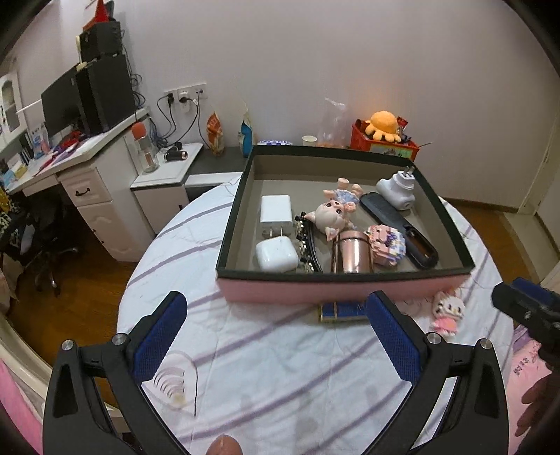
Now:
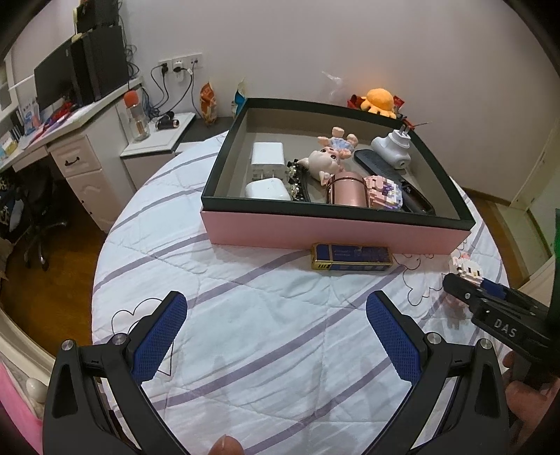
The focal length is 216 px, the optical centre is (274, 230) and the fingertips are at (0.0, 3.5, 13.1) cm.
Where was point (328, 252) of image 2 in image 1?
[333, 309]
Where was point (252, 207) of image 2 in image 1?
[262, 277]
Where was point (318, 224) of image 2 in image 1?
[323, 288]
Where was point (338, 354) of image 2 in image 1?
[340, 397]
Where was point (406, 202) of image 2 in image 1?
[409, 249]
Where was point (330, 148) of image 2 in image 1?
[336, 202]
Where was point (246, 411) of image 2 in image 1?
[261, 444]
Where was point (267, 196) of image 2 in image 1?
[276, 258]
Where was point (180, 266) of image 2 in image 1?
[199, 324]
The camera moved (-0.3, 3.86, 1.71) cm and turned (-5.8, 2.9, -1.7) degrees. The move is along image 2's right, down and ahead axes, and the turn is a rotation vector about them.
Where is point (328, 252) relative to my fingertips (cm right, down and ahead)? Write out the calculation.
In image 1: (333, 309)
Lens distortion: too large to triangulate
Estimated depth ~ 18.7 cm
Right of the camera = (x - centre x) * depth / focal length = (328 - 274) * 18.7 / 216 = 4.7 cm
Down from the camera = (y - centre y) * depth / focal length = (252 - 230) * 18.7 / 216 = 1.9 cm
Offset = (right, down, depth) - fingertips = (4.7, 1.9, 18.7) - (0.0, 3.5, 13.1) = (4.7, -1.6, 5.6) cm
Is that point where the fingertips would close? no
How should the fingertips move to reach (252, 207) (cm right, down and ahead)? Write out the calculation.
In image 1: (262, 277)
Lens distortion: small
Corrected for the turn = (262, 277) rotated by (5.8, -2.9, 1.7) degrees = (250, 254)
Shift in y = 254 - 207 = 47 px
Pixels from centre = 254 - 230 = 24 px
Depth = (focal length * move down - pixels from centre * move ahead) / shift = (216 * 3.86 - 24 * 1.71) / 47 = (833.76 - 41.04) / 47 = 792.72 / 47 = 16.9 cm
Right of the camera = (x - centre x) * depth / focal length = (252 - 274) * 16.9 / 216 = -1.7 cm
Down from the camera = (y - centre y) * depth / focal length = (207 - 230) * 16.9 / 216 = -1.8 cm
Offset = (right, down, depth) - fingertips = (-1.7, -1.8, 16.9) - (0.0, 3.5, 13.1) = (-1.7, -5.3, 3.8) cm
Is that point where the fingertips would close? no
